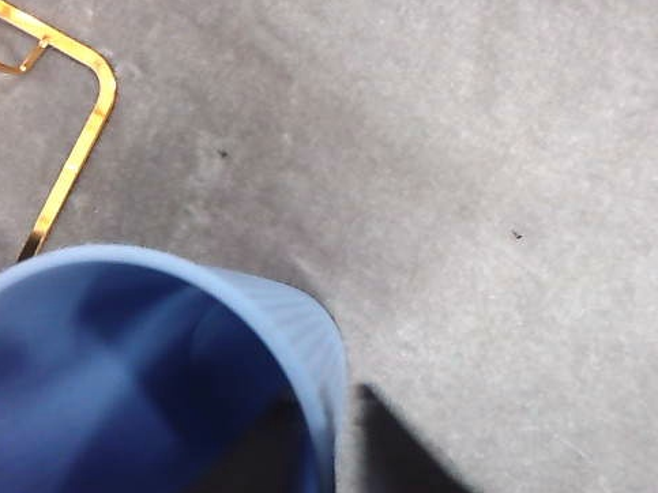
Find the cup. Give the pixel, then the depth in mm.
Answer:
(87, 407), 163 mm

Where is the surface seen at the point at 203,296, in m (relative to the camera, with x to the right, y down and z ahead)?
(-0.041, 0.016, 0.203)

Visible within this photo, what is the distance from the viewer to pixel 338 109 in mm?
213

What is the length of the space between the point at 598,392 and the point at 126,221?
6.80 inches

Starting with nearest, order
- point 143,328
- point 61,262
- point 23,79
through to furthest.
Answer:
1. point 61,262
2. point 143,328
3. point 23,79

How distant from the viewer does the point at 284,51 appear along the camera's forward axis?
0.216 m

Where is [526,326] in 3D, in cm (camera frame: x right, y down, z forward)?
(6.4, 2.6, 20.2)

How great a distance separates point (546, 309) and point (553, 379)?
2.3 cm

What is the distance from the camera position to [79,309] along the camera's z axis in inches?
5.92

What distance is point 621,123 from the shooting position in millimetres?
196

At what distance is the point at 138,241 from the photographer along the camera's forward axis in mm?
227

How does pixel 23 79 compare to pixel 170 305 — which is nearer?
pixel 170 305

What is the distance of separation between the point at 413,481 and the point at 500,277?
0.130 metres

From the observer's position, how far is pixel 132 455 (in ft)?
0.561

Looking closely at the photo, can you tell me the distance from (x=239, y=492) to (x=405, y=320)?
0.436ft

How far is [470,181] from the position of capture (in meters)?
0.205

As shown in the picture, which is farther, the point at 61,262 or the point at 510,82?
the point at 510,82

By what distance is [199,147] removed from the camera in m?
0.222
